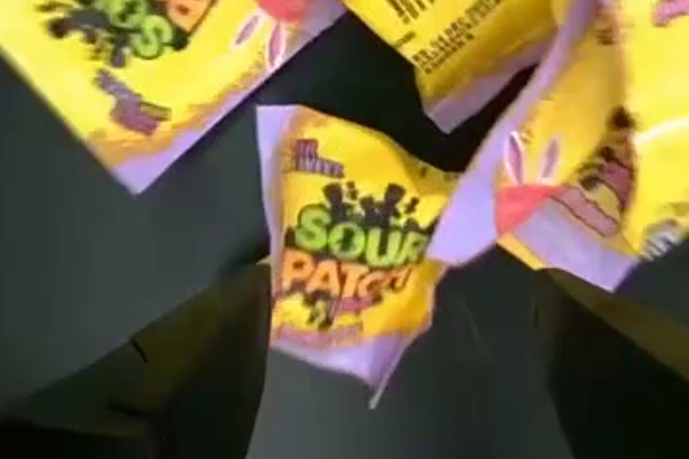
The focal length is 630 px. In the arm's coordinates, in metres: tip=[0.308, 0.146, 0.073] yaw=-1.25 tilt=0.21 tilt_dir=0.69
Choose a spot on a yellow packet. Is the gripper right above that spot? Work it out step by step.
Yellow packet: at (352, 247)
Spot straight below the gripper: (403, 241)
Offset right in the image ≈ -0.012 m
Offset up in the image ≈ -0.001 m
Image right, in the arm's axes = (cos(yaw), sin(yaw)) = (cos(-1.25), sin(-1.25)) = (0.315, -0.949)
Image up, in the arm's axes = (-sin(yaw), cos(yaw)) = (0.949, 0.315)
Move = offset right × image right + offset up × image up = -0.012 × (0.315, -0.949) + (-0.001) × (0.949, 0.315) = (-0.005, 0.011) m
Goal = tip + move = (0.308, 0.146) + (-0.005, 0.011) = (0.303, 0.157) m
Distance to move = √((-0.005)² + 0.011²) = 0.012 m
Lined up (within 0.02 m)? 0.012 < 0.02, so yes
